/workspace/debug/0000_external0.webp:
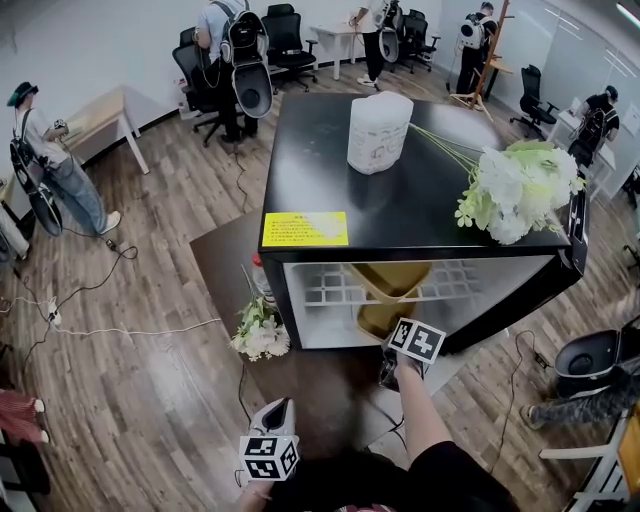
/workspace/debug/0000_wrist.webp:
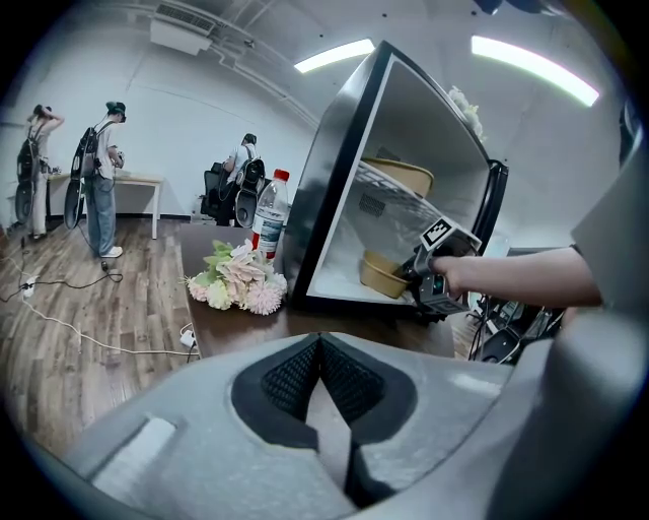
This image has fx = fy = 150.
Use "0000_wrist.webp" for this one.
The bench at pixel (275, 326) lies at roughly 8.4 inches from the camera.
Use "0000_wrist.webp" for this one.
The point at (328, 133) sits 9.8 inches from the camera.
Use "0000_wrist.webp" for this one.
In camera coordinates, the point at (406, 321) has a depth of 13.5 inches.
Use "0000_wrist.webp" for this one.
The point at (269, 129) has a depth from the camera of 93.3 inches.
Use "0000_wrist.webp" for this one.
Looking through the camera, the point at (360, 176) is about 10.7 inches away.
